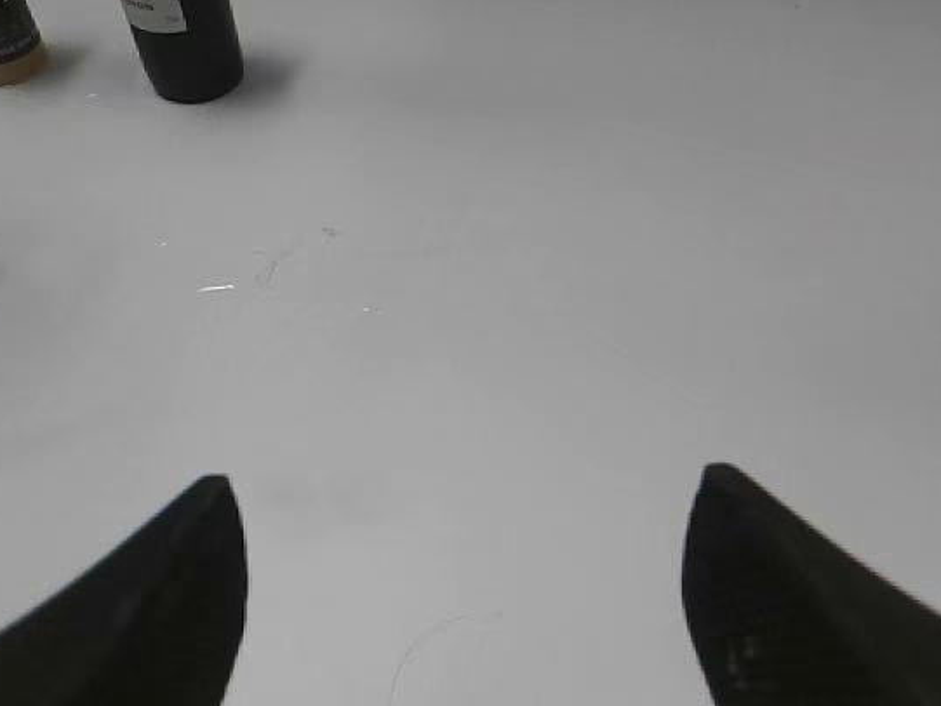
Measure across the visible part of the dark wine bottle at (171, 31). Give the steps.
True span ≈ 5.7 cm
Opposite edges: (136, 40), (232, 16)
Span in pixels = √((232 − 136)² + (40 − 16)²) = 99 px
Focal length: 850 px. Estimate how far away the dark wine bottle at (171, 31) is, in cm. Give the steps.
Distance = focal length × true span ÷ span in pixels = 850 × 5.7 ÷ 99 = 48.9 cm
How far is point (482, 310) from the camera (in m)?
0.419
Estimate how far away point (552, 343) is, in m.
0.406
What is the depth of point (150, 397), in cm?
38.8
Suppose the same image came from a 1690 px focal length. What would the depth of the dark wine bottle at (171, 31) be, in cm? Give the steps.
Distance = focal length × true span ÷ span in pixels = 1690 × 5.7 ÷ 99 = 97.3 cm
